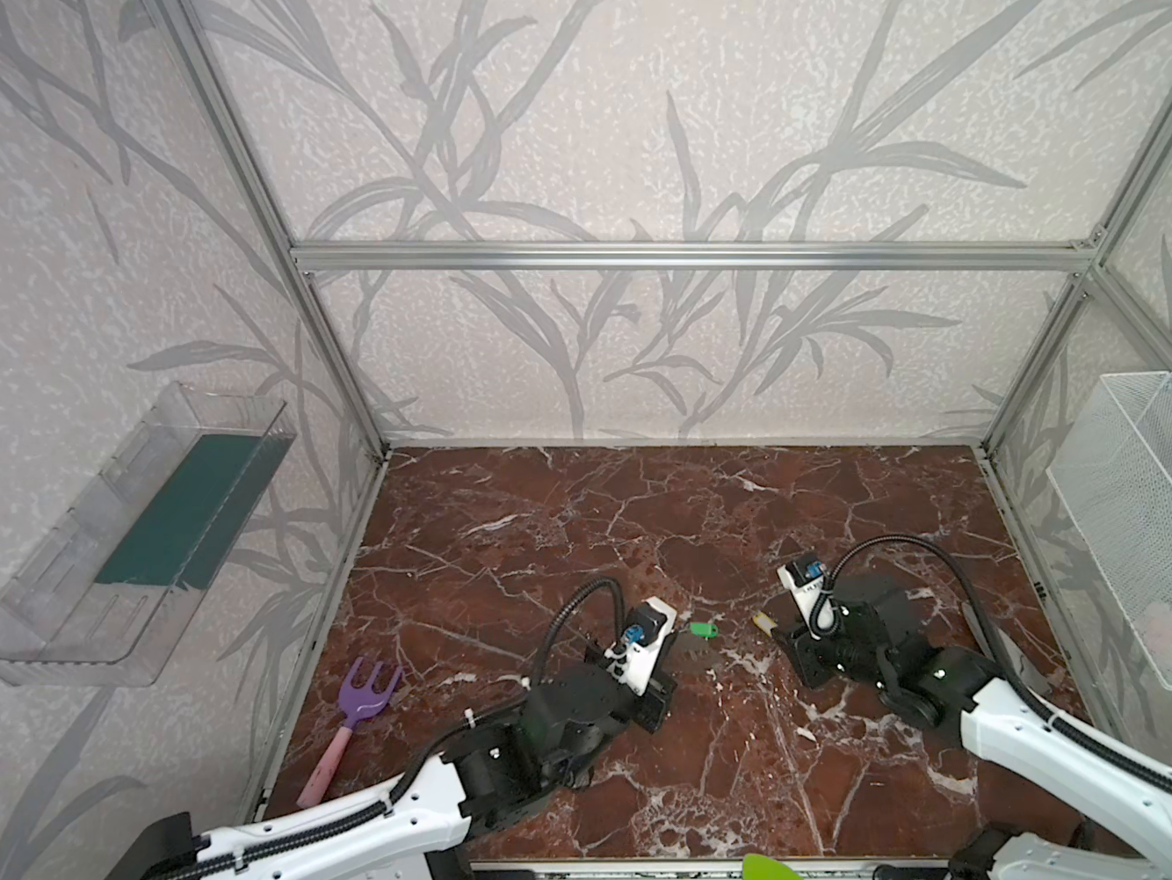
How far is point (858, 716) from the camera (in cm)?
90.6
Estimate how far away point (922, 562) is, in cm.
107.6
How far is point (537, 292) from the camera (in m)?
1.035
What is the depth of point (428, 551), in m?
1.084
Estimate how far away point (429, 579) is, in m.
1.049
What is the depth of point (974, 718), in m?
0.551
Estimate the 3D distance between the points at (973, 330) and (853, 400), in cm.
22.9
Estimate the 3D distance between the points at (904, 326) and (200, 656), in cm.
114.4
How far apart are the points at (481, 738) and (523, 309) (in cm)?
71.7
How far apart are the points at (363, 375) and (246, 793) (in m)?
0.677
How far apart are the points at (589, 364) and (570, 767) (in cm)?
74.9
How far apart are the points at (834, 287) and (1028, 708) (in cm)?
71.4
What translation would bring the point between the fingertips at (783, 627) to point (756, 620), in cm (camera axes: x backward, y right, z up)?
-15.9, -1.0, -2.0
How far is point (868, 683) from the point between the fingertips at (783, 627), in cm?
17.7
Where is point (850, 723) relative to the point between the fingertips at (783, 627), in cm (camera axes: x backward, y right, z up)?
-6.0, 10.5, -14.5
